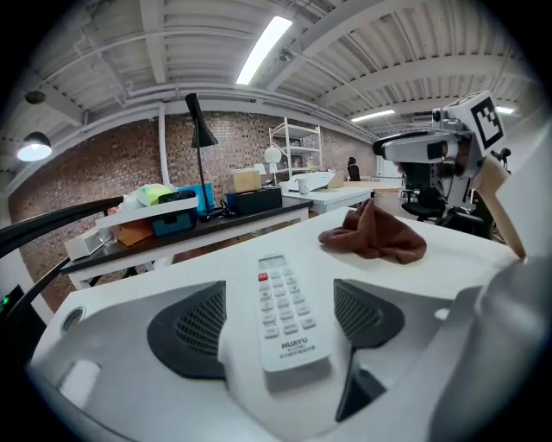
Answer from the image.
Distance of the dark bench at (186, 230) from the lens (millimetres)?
Roughly 377 millimeters from the viewpoint.

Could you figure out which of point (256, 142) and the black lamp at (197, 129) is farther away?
Point (256, 142) lies farther out.

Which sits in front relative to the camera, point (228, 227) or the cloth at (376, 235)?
the cloth at (376, 235)

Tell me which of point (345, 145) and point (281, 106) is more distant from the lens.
Point (345, 145).

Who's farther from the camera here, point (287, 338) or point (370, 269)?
Looks like point (370, 269).

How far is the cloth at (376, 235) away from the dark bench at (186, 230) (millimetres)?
That's roughly 494 millimeters.

